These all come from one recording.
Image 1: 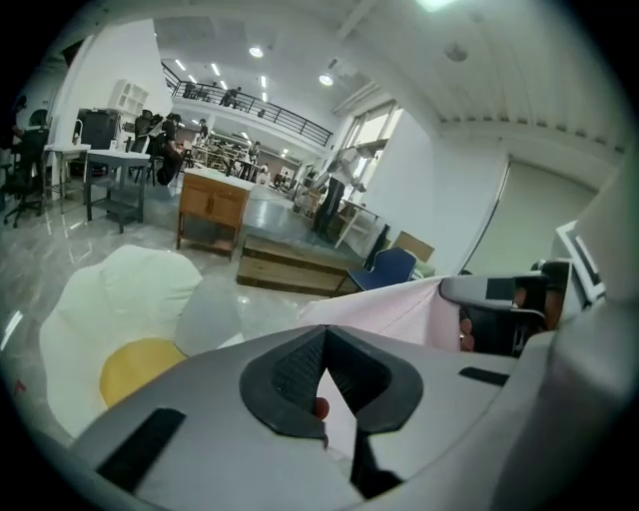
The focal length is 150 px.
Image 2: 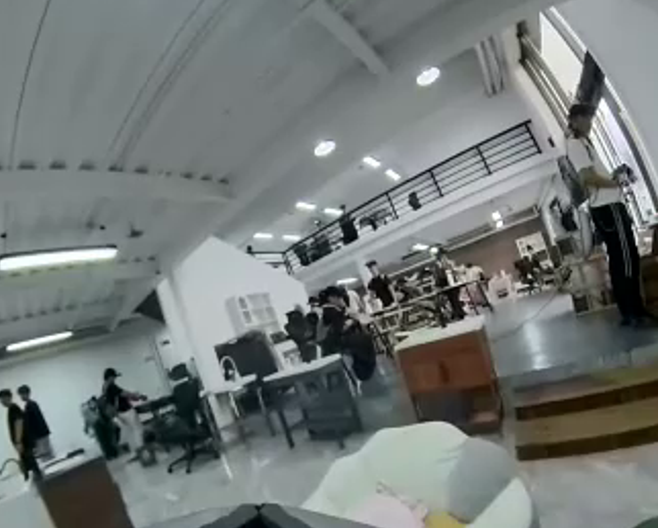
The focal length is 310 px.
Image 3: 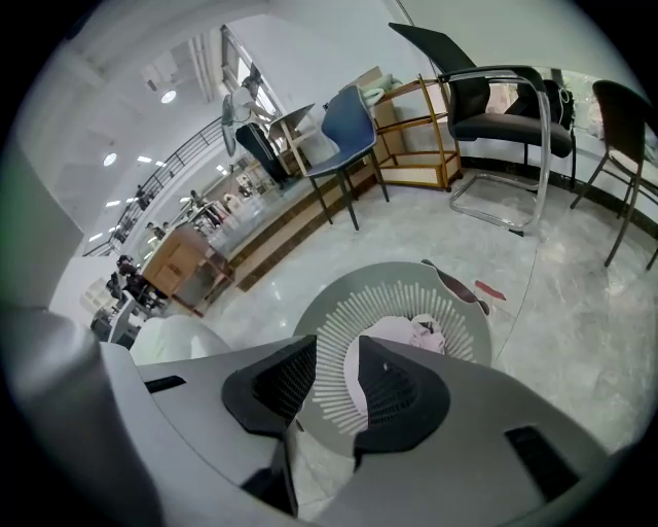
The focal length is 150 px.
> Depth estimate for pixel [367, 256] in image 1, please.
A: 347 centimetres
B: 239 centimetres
B
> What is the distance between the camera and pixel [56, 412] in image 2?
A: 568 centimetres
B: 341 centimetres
B
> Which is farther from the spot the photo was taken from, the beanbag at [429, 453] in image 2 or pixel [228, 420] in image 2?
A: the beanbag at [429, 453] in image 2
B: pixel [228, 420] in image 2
B
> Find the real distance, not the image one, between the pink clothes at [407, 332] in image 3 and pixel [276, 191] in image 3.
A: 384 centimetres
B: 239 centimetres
B
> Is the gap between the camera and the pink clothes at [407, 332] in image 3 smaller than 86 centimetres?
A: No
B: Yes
B
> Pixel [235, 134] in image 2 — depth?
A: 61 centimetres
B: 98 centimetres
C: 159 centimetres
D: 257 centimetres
D
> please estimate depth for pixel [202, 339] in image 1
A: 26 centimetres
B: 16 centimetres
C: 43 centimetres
C
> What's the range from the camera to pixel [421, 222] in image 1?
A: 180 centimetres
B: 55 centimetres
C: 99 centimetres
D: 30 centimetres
A
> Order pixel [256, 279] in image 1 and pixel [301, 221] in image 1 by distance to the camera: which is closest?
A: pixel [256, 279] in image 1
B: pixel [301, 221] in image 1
A
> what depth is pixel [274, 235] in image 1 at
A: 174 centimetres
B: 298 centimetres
A
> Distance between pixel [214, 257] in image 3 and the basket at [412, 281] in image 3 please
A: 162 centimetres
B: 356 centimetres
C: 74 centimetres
A
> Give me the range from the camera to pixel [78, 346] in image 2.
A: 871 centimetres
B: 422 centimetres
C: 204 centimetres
B
